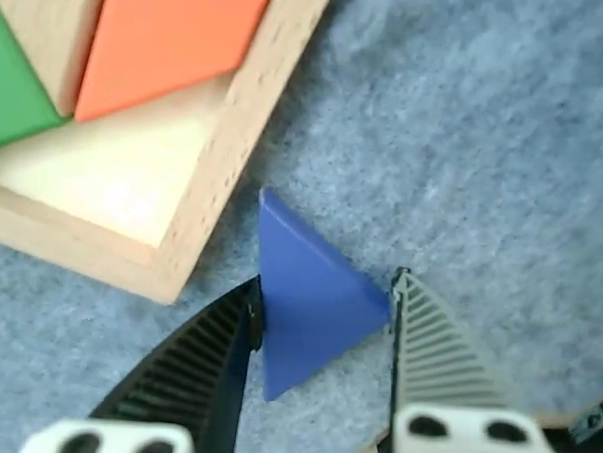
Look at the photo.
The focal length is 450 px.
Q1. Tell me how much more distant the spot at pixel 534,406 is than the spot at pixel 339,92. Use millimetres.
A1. 49

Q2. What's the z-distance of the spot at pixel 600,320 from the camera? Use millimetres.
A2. 128

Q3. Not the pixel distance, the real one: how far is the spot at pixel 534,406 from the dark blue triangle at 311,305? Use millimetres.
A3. 86

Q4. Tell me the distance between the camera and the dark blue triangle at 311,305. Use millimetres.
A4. 115

